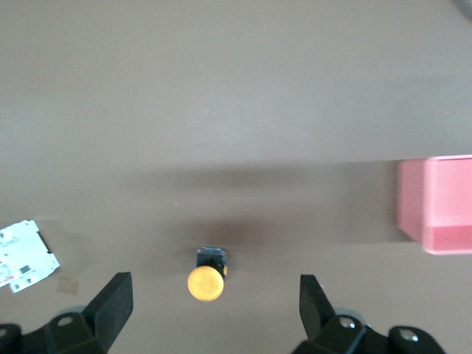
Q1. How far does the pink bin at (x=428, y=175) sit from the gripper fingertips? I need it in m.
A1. ~0.272 metres

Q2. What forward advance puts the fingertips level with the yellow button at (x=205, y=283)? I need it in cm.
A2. ~13.7 centimetres

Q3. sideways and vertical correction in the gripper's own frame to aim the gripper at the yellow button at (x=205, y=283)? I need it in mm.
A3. Left 23 millimetres / down 71 millimetres

